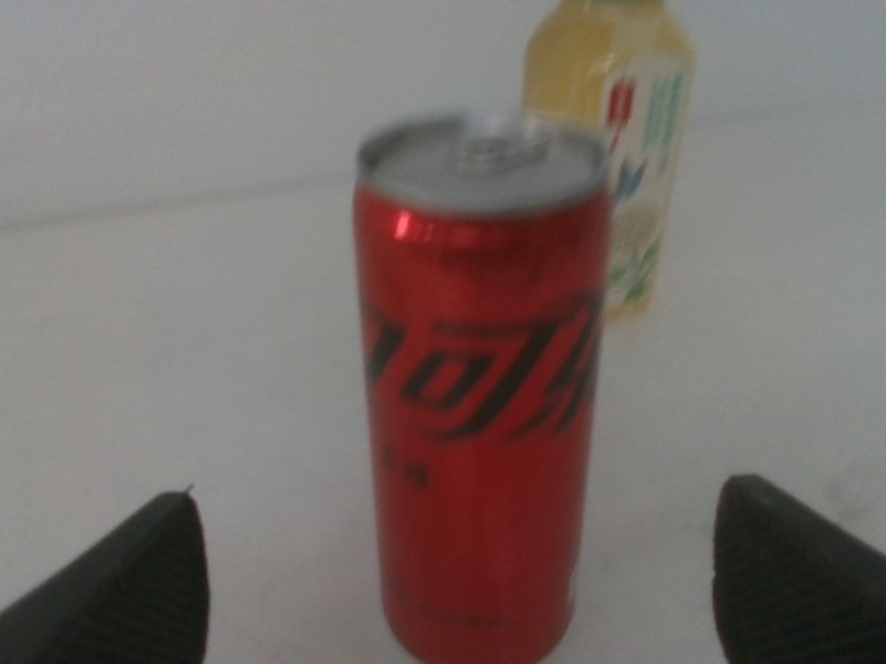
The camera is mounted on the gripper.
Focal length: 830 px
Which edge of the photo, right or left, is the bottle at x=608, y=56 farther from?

left

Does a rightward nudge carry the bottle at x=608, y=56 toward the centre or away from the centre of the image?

away from the centre

